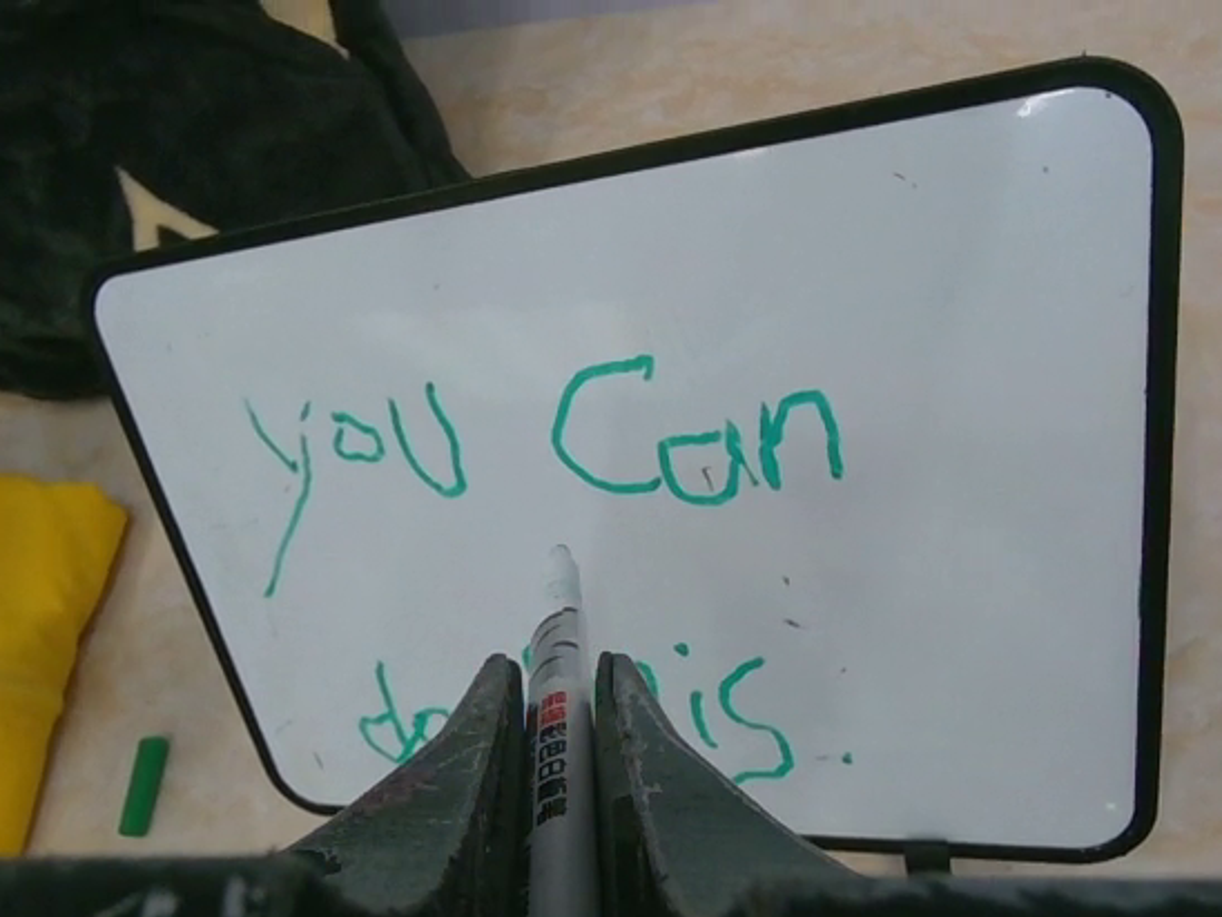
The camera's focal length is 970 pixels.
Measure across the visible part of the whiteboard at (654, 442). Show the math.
True size ≈ 29.9 cm
Opposite edges: (123, 422), (1168, 463)
Apparent size = √((1168 - 123)² + (463 - 422)²) = 1046 px
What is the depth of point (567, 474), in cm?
26.9
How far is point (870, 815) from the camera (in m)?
0.289
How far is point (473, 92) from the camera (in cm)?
61.4
